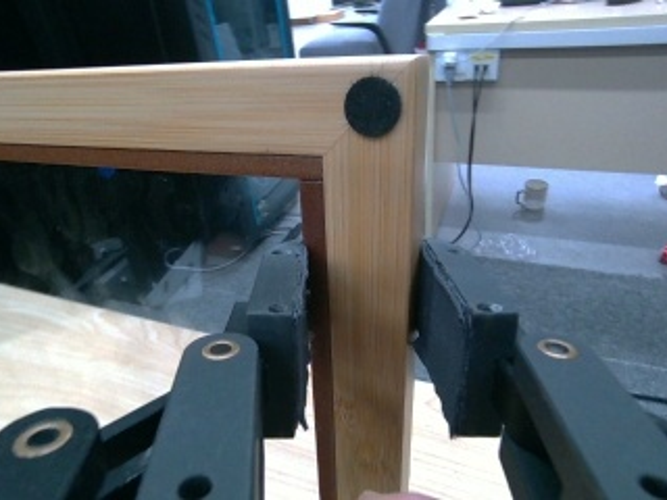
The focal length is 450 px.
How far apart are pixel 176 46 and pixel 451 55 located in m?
0.76

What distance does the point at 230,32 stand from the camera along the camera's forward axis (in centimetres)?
152.8

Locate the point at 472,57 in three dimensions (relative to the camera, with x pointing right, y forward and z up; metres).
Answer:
(0.382, 1.252, 0.533)

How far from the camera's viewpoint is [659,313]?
1285mm

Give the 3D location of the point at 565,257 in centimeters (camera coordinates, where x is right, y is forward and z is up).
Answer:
(78.4, 153.7, -2.5)

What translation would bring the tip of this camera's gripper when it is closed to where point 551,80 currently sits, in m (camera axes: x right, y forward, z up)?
(0.585, 1.122, 0.469)

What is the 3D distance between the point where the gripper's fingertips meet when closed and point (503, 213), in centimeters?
181.0

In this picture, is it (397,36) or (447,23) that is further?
(397,36)

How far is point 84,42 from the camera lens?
4.031 ft

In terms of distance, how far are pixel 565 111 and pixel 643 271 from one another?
58.2 centimetres

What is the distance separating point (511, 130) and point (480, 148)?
0.348 ft

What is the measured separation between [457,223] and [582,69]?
70.9 cm

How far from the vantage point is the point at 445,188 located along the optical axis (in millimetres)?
1647

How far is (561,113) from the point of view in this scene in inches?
50.24

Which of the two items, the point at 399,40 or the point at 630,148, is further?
the point at 399,40

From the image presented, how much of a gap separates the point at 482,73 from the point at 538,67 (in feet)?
0.47

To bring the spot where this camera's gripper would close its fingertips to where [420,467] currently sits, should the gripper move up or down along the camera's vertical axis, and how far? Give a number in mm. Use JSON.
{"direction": "down", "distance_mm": 148}

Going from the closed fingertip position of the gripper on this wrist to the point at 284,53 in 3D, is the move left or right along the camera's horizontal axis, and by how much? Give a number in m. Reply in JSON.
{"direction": "left", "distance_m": 0.207}

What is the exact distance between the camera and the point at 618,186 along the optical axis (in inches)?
73.45

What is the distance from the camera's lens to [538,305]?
136.3 cm

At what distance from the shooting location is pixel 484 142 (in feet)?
4.60

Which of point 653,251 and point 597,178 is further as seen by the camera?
point 597,178

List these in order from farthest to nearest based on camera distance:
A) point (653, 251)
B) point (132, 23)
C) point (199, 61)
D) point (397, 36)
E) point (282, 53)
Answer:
point (397, 36), point (282, 53), point (653, 251), point (199, 61), point (132, 23)

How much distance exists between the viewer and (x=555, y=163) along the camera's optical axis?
53.81 inches

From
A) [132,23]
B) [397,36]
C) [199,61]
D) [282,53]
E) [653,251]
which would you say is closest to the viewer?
[132,23]

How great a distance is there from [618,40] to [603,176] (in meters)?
0.96

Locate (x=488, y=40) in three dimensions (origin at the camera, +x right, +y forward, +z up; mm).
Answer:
(415, 1214, 561)
